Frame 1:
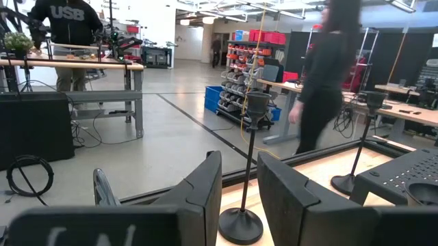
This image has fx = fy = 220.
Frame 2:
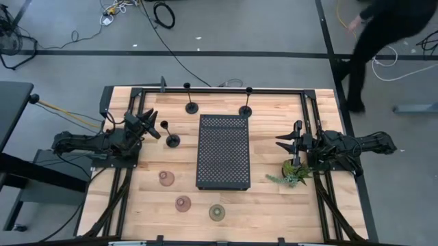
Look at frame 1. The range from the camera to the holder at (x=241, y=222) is 337mm.
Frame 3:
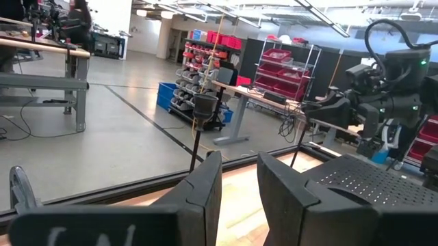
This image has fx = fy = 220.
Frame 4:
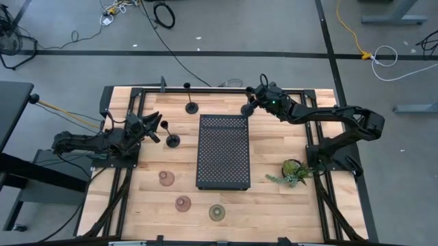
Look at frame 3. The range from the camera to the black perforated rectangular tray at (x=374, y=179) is 325mm.
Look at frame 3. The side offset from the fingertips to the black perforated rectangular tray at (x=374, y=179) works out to 216mm right.
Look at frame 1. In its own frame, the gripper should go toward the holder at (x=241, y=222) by 20mm right and 199mm down.
